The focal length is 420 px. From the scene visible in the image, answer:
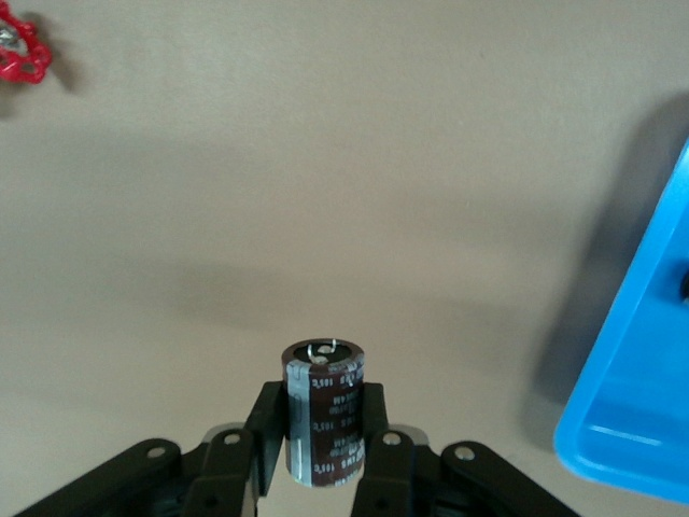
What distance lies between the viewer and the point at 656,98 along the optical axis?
246 mm

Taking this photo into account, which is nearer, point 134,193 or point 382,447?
point 382,447

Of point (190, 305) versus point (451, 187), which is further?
point (190, 305)

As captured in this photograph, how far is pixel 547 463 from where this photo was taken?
32.7cm

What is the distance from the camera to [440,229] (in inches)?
11.03

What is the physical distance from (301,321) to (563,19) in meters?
0.252

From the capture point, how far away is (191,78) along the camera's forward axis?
0.872ft

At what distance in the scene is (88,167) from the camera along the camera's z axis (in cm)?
28.9

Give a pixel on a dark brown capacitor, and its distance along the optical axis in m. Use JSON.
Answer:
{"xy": [323, 414], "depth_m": 0.143}

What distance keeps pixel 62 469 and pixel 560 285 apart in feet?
1.468

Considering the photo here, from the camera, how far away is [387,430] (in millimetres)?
123

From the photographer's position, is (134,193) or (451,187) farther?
(134,193)

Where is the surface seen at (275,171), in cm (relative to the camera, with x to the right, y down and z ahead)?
(-4.9, -6.1, 27.9)

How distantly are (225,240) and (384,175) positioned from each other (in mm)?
121

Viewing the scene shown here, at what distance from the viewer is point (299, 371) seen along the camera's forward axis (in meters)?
0.142

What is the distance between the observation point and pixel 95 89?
27.3cm

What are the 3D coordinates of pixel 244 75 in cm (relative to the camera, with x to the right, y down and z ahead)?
(-6.5, -11.8, 26.2)

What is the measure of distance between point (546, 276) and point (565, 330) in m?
0.044
